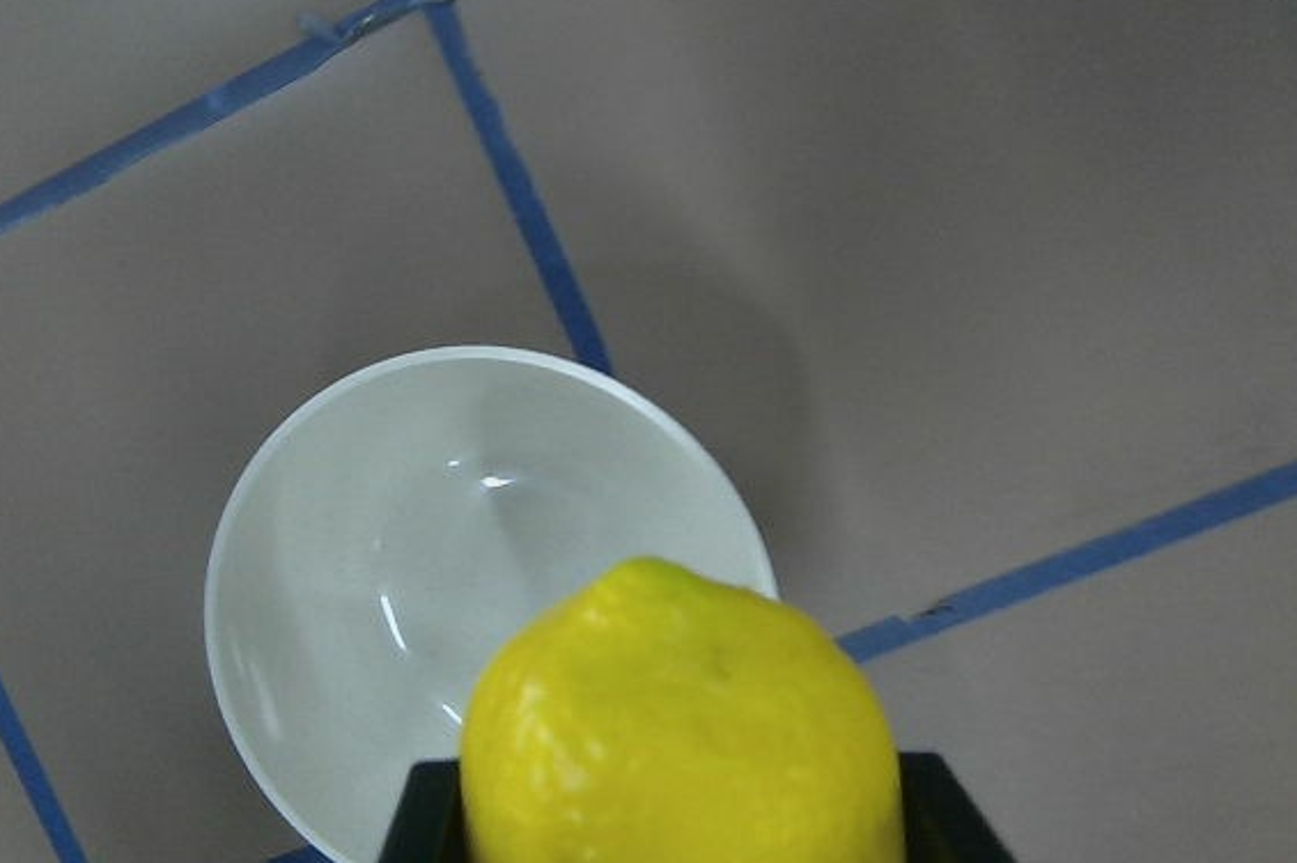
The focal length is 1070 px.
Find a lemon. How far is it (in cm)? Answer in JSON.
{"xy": [685, 781], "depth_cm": 12.8}
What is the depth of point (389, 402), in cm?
30.0
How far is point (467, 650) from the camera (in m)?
0.35
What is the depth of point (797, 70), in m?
0.32
